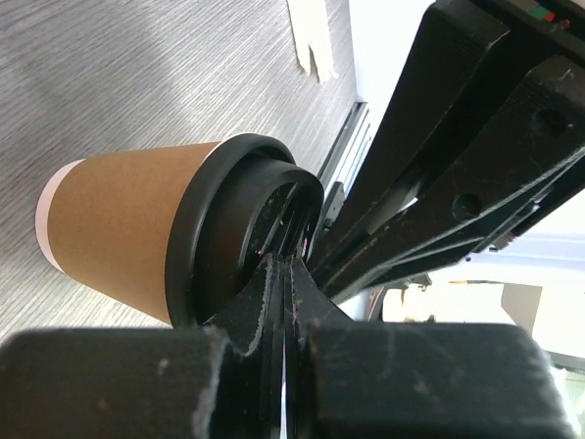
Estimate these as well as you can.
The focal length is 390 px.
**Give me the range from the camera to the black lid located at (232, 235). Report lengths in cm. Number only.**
12.4

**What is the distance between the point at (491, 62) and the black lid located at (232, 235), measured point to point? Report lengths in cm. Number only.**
9.2

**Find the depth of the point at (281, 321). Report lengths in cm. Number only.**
8.5

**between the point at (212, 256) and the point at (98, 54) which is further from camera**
point at (98, 54)

